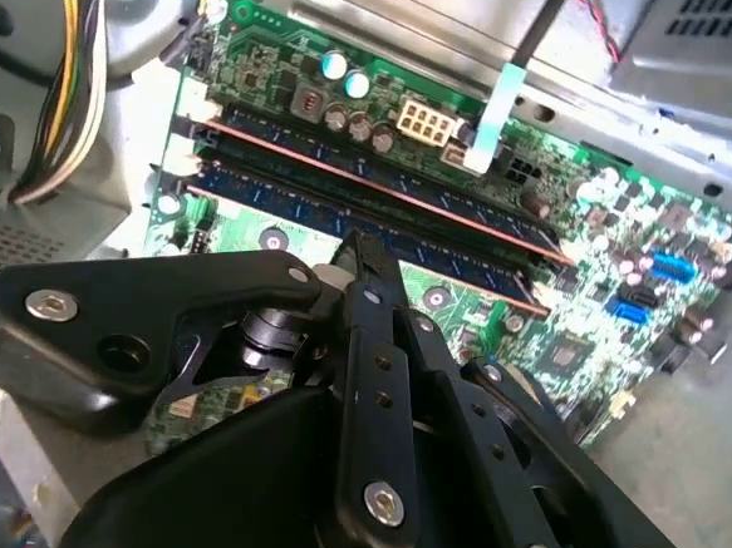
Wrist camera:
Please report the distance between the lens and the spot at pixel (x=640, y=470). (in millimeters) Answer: About 239 mm
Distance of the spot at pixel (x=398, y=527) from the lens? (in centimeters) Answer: About 6.0 cm
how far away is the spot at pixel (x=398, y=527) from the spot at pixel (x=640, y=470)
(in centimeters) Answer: About 22.9 cm
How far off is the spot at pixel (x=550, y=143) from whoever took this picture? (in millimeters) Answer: About 192 mm
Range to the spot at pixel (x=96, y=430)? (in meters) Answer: About 0.064 m
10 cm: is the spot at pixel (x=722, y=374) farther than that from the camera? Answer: Yes
